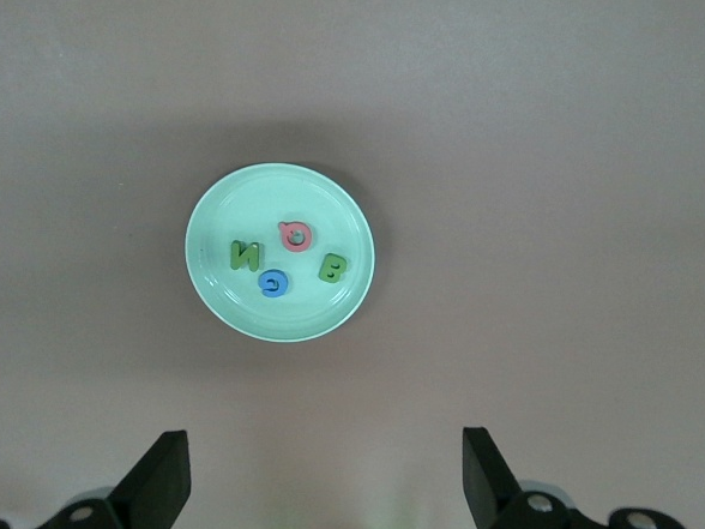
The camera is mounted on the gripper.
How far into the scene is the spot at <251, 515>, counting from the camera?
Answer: Maybe 64.8 cm.
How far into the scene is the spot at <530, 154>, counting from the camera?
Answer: Maybe 46.7 cm.
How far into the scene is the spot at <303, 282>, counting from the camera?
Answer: Maybe 51.8 cm.
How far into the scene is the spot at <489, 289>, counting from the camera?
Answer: Maybe 52.0 cm.
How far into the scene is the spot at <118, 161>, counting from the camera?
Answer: Maybe 48.0 cm.
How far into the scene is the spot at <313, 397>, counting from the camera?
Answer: Maybe 57.6 cm.
